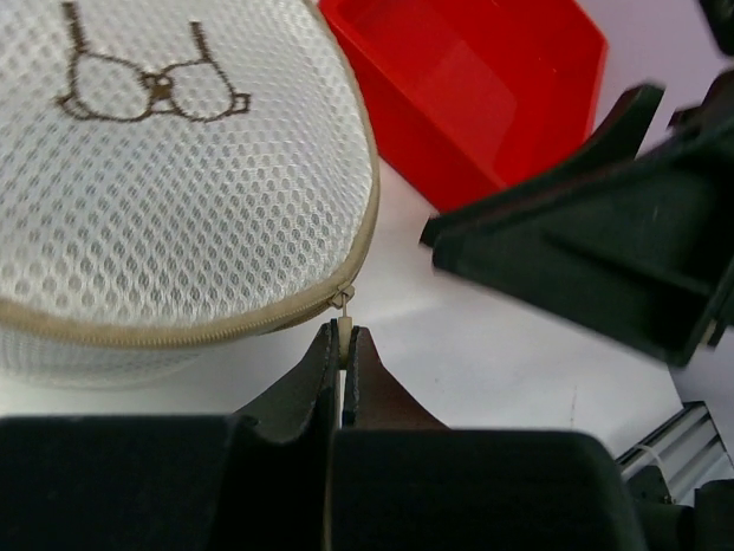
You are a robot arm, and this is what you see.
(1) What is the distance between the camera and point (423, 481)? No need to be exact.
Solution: 3 cm
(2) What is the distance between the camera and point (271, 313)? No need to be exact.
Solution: 14 cm
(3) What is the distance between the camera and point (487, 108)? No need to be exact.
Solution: 56 cm
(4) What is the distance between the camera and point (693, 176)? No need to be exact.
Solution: 14 cm
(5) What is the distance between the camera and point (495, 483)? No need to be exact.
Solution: 3 cm
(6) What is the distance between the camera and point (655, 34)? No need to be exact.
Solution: 61 cm
